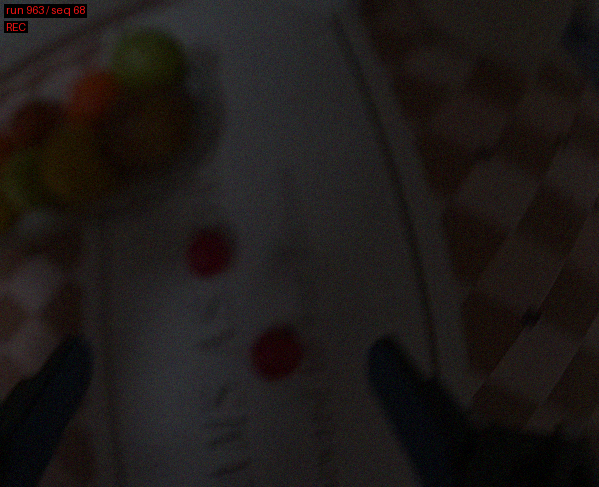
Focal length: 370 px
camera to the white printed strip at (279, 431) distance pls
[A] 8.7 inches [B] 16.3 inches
A
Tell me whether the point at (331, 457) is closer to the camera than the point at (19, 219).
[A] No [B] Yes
B
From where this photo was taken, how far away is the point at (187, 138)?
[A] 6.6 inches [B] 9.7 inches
B
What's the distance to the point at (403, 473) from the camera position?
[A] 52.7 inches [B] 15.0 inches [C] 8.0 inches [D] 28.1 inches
C
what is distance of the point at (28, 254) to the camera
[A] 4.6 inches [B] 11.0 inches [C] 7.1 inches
B
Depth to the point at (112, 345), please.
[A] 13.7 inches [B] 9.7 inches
B
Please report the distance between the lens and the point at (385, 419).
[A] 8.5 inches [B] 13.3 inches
A
